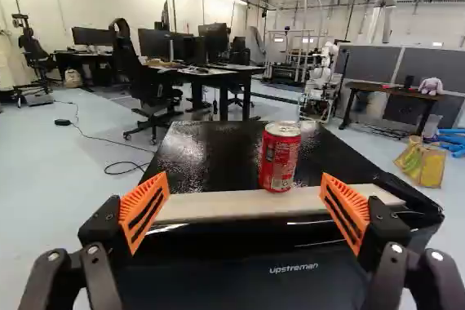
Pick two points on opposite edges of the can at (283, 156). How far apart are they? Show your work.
Actual size ~ 5.5 cm
Edge pixels: (260, 154), (297, 158)
Size in pixels = sqrt((297 - 260)**2 + (158 - 154)**2) = 37 px
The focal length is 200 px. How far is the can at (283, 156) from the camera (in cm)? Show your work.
Distance = focal length * actual size / size in pixels = 200 * 5.5 / 37 = 29.7 cm
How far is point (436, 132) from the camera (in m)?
2.64
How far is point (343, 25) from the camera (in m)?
6.76
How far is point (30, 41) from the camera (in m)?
4.08
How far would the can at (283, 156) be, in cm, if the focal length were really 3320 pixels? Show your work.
Distance = focal length * actual size / size in pixels = 3320 * 5.5 / 37 = 493.5 cm
